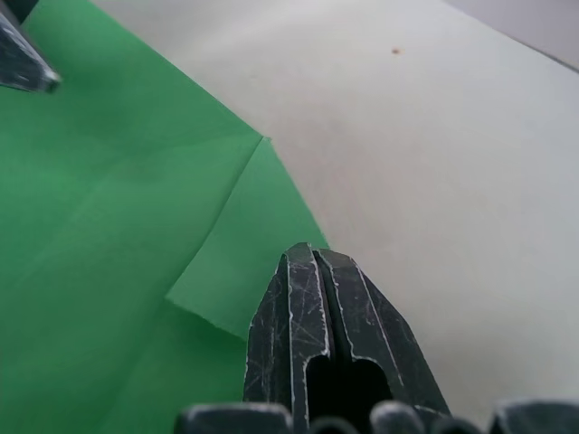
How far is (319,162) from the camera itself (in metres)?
0.136

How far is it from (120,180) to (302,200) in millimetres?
63

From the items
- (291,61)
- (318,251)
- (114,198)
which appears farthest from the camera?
(291,61)

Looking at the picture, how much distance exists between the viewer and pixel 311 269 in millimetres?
74

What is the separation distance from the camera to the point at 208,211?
0.115 m

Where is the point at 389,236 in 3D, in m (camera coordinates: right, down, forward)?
(0.034, 0.008, 0.120)

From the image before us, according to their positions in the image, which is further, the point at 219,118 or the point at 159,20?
the point at 159,20

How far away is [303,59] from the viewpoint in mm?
179

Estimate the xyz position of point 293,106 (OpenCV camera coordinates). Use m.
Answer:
(0.002, -0.048, 0.156)

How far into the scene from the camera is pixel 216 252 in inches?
4.17

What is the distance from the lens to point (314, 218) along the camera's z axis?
0.388 feet

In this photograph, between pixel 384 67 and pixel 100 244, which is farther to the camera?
pixel 384 67

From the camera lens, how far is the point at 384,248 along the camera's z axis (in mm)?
117

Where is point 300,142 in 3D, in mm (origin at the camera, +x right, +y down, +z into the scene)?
(4, -29, 142)

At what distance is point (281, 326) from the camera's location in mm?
63

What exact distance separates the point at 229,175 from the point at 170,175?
0.020m

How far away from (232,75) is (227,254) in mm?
99

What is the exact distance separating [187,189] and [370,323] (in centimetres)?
7.9

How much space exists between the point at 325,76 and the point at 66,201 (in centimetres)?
12.4

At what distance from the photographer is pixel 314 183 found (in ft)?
0.425

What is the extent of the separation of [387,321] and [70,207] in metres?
0.106

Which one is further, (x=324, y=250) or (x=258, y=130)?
(x=258, y=130)

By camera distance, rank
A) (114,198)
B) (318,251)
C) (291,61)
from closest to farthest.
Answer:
(318,251) < (114,198) < (291,61)
